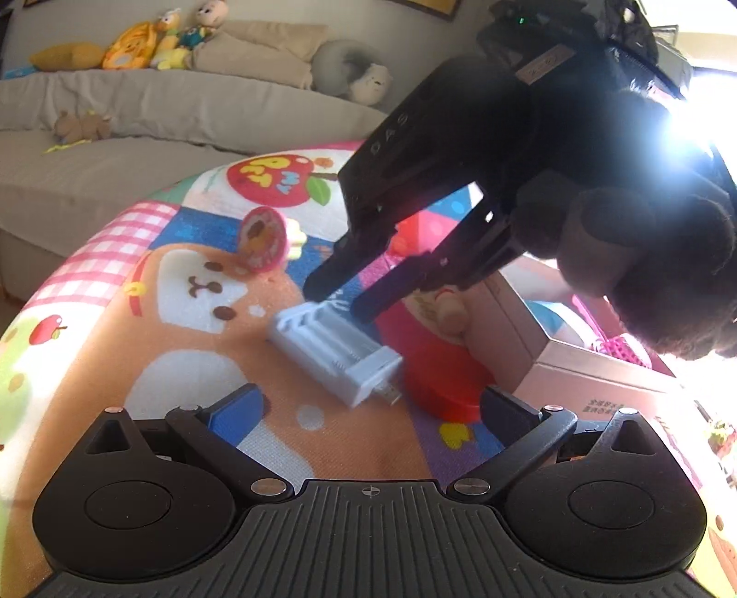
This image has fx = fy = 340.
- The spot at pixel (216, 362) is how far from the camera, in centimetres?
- Maybe 18.2 centimetres.
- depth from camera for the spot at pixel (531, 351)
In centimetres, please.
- Estimated at 20.1 centimetres.
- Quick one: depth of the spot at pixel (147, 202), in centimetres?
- Somewhere near 31.1 centimetres.
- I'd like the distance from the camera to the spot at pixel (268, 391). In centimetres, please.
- About 17.9 centimetres.
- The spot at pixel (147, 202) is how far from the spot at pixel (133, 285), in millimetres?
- ~165 millimetres
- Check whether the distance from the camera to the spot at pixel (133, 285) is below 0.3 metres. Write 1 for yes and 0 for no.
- 1
